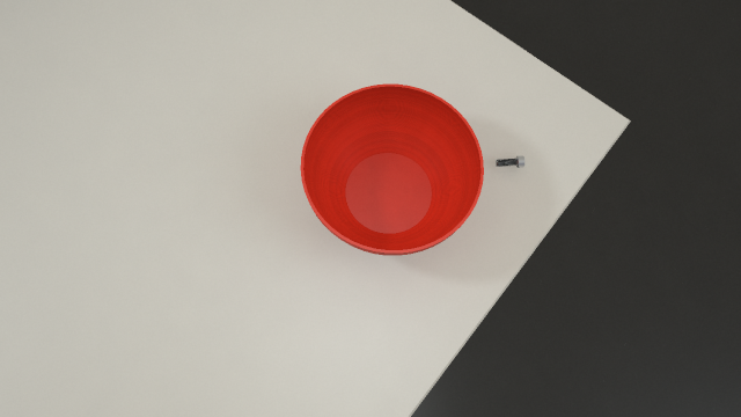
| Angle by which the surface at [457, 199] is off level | 58° |
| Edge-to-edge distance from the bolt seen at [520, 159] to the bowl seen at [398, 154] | 2 inches |
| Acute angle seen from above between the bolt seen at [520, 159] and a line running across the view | 4° |
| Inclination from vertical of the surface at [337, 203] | 41° |
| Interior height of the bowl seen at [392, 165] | 3 inches |
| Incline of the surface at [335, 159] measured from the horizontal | 53° |
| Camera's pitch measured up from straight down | 20° |
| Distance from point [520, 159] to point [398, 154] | 5 inches |
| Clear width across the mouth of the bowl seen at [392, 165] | 7 inches |
